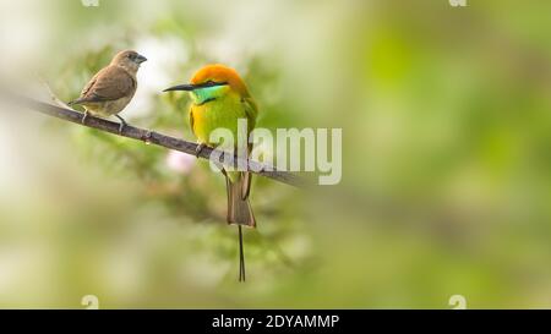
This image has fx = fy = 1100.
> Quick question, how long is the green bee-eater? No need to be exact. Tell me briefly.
8 inches or so.
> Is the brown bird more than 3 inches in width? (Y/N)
N
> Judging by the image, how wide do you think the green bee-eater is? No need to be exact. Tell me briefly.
Around 2 inches across.
